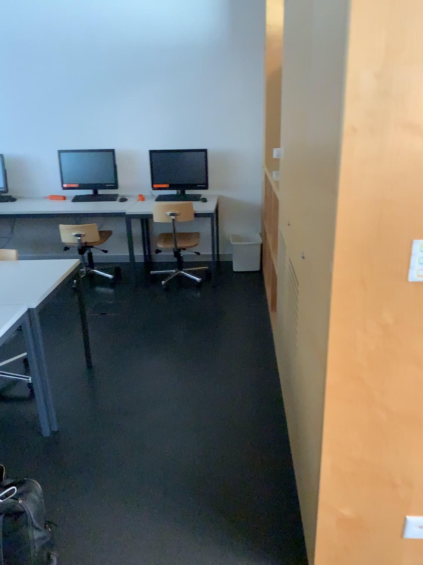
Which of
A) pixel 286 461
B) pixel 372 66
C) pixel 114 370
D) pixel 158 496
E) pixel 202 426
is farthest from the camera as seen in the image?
pixel 114 370

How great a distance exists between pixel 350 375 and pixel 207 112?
12.7ft

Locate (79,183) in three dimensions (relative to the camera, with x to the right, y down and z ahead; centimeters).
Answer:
(-132, -93, 469)

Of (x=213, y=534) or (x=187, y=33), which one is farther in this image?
(x=187, y=33)

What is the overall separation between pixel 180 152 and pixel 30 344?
8.96 feet

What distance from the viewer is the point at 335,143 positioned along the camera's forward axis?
3.80 ft

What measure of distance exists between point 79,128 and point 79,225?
1.03 meters

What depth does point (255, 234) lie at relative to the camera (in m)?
4.86

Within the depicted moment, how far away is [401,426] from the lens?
1.36 metres

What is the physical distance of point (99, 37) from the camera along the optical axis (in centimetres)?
451

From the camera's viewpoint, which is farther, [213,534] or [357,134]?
[213,534]

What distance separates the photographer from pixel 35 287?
7.89ft

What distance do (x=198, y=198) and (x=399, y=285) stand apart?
352 cm

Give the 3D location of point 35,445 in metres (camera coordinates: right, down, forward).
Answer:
(-0.87, 0.84, 2.32)

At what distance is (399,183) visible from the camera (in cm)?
113

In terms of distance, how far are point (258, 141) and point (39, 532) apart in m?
4.01

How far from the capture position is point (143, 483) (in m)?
2.07

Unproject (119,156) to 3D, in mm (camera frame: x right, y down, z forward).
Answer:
(-952, -1241, 4852)

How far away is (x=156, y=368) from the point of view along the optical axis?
3008 millimetres

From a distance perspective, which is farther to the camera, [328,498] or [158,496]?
[158,496]

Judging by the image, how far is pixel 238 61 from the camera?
4488 millimetres

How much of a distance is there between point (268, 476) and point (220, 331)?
4.91 feet

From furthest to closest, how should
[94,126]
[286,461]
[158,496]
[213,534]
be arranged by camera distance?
[94,126] > [286,461] > [158,496] > [213,534]
